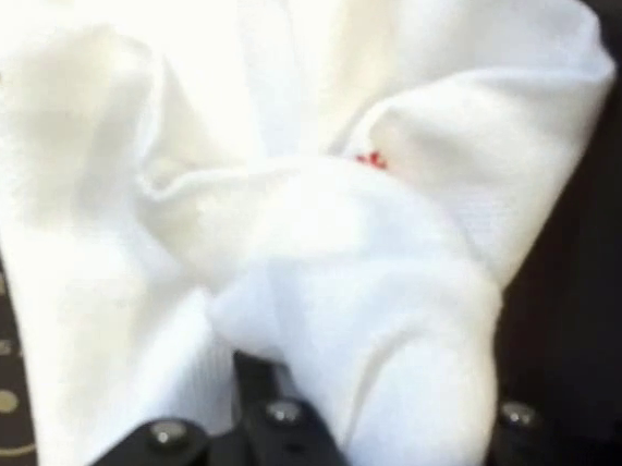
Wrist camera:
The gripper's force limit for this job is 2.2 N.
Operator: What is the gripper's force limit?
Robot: The gripper's force limit is 2.2 N.
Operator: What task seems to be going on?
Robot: The gripper seems to be handling a piece of white cloth.
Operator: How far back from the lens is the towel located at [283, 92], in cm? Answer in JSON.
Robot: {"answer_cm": 15.3}
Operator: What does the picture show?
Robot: A close-up of bunched white cloth with a small red mark, with dark gripper parts at the bottom edge and a dark background.
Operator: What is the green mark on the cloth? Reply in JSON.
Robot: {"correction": "The mark is red, not green", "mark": "a small red mark on the white cloth"}
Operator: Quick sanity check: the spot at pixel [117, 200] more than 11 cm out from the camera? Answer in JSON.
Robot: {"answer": true}
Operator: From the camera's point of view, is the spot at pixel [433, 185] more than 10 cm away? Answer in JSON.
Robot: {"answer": true}
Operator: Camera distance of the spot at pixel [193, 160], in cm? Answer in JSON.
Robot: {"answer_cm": 15.3}
